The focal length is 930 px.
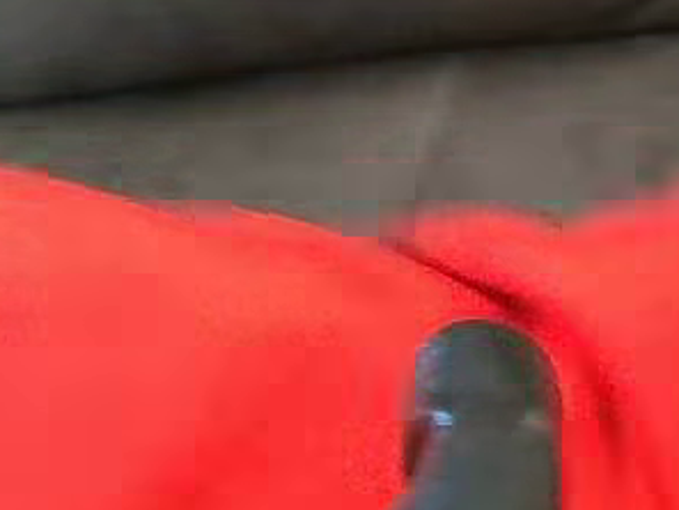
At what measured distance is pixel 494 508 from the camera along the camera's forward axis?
64mm

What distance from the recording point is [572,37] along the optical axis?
1.286 feet

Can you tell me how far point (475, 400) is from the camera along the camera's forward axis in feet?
0.257

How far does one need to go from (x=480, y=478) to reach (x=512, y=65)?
356 mm

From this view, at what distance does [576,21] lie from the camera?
0.385 meters

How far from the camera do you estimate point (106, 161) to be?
1.635 ft

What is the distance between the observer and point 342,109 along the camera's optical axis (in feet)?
1.439

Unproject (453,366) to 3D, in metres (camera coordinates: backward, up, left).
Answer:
(-0.085, -0.010, -0.011)

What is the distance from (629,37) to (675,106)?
0.117ft

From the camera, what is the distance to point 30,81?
1.670 feet

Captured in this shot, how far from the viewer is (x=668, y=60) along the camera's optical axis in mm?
374

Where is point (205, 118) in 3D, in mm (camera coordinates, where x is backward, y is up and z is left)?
(-472, 66, 64)

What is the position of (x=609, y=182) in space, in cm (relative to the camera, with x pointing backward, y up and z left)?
(-38.3, 3.1, -11.4)

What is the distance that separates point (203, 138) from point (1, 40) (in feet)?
0.373

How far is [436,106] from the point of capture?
1.371 ft
